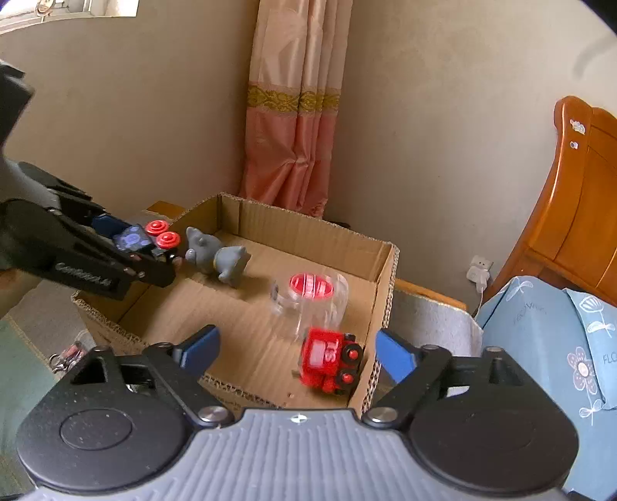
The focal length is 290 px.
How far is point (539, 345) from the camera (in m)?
0.466
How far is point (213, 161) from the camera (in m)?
0.687
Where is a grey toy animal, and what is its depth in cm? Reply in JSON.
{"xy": [218, 258], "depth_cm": 30.2}
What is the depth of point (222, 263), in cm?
29.9
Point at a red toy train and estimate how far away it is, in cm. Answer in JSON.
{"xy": [328, 362], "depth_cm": 22.5}
